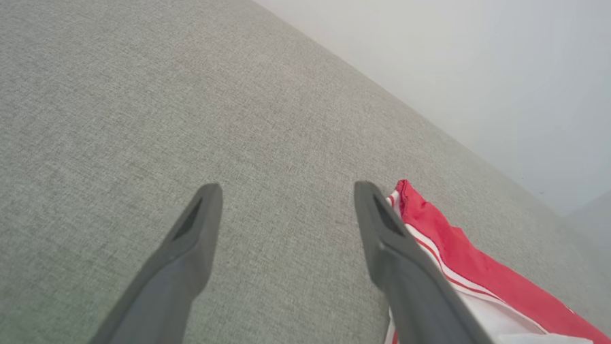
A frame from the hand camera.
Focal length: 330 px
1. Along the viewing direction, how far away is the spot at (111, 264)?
15.2 cm.
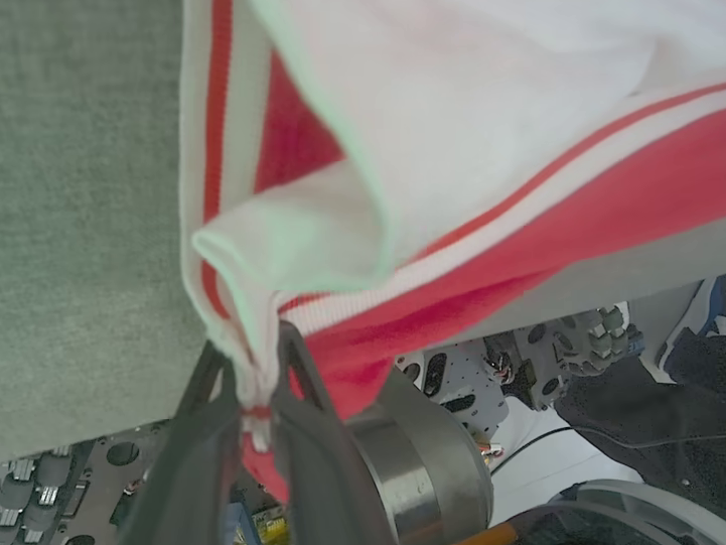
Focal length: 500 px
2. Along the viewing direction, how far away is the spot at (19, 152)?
7.6 cm.
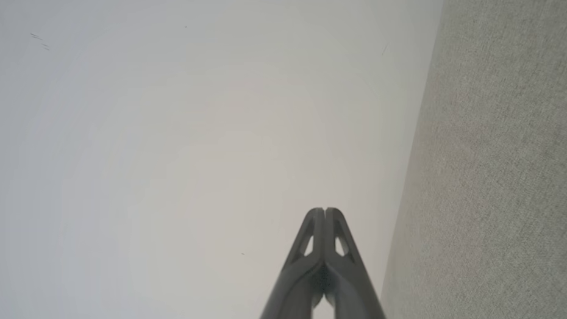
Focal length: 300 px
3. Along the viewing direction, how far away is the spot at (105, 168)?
60.6 cm.
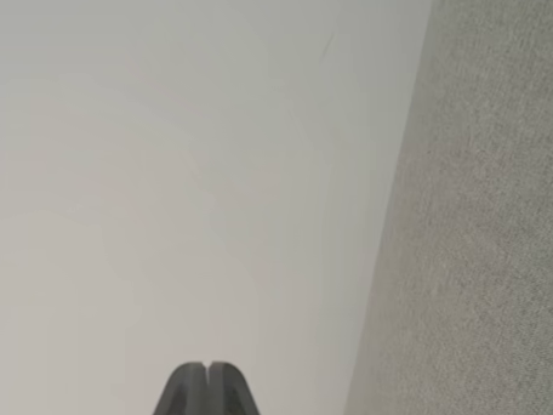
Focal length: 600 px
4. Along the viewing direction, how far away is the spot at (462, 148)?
28.6 cm.
